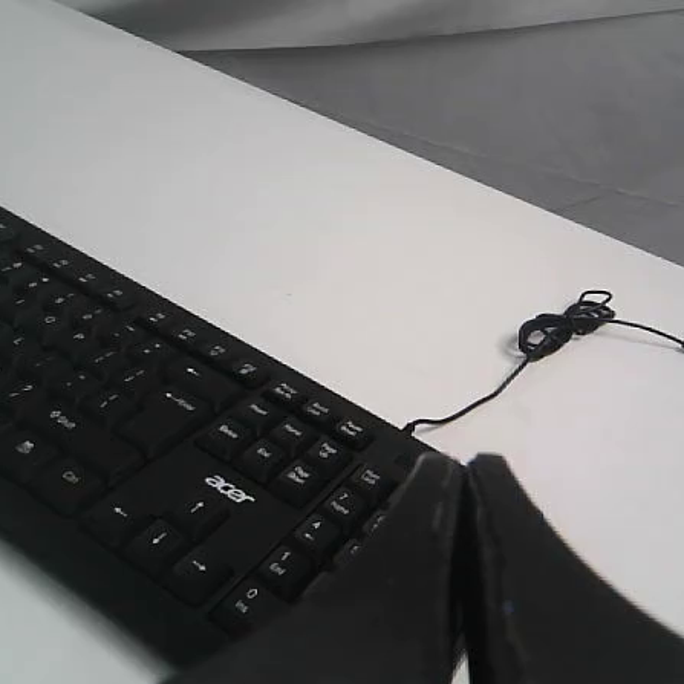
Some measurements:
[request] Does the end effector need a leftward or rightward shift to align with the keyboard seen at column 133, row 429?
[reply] Left.
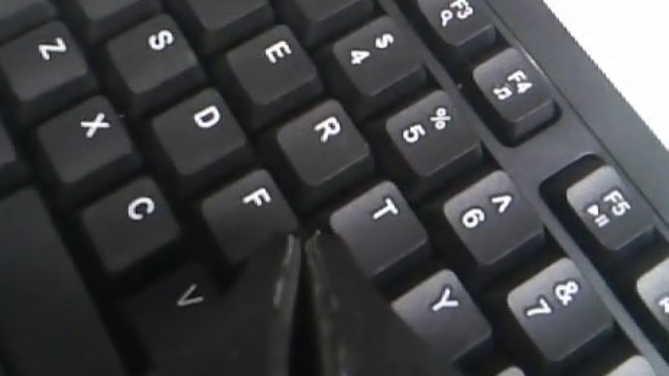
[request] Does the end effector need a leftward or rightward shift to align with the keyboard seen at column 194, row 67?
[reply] Left.
